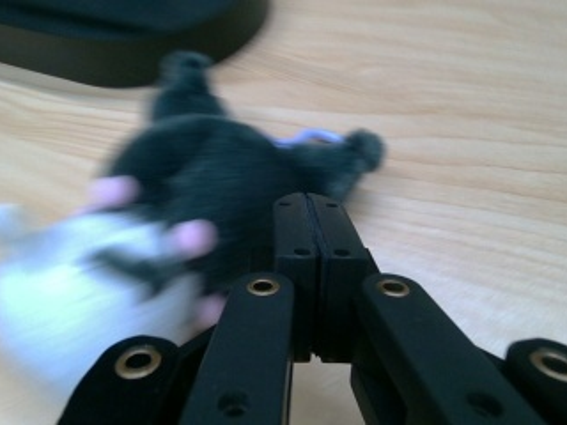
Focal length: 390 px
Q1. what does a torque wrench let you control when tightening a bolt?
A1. how much torque you apply

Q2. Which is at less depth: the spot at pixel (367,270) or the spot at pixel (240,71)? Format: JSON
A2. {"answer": "spot at pixel (367,270)"}

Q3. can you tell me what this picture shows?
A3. a black robot gripper with its fingers closed is in front of a blurry dark and white plush toy with pink bits, with part of a dark object in the top left corner.

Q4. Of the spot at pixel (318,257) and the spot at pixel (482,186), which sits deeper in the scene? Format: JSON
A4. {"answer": "spot at pixel (482,186)"}

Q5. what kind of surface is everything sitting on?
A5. it's all on a light wooden surface, probably a table or desk.

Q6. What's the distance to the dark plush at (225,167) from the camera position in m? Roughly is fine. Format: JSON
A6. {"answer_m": 0.11}

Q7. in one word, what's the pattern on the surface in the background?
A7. woodgrain

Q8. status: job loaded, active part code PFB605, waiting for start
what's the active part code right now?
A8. the active part code is PFB605.

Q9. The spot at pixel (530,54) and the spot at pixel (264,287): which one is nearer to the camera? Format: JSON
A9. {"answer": "spot at pixel (264,287)"}

